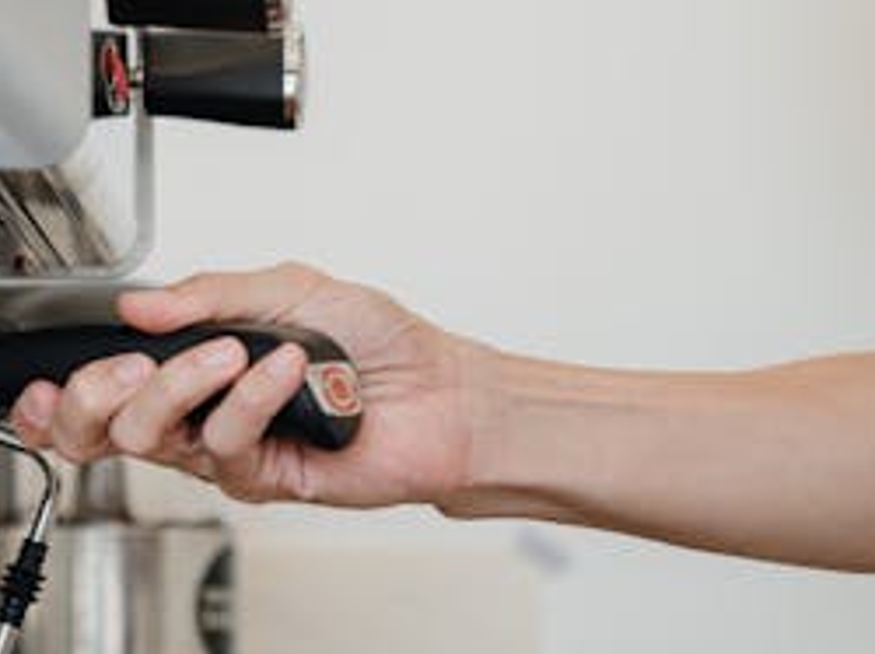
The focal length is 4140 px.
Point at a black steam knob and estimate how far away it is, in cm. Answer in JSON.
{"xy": [201, 75], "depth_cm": 132.4}
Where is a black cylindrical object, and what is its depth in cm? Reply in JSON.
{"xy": [85, 344], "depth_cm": 128.6}
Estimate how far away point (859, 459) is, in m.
1.504
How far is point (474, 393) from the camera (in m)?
1.467
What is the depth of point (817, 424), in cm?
150.6
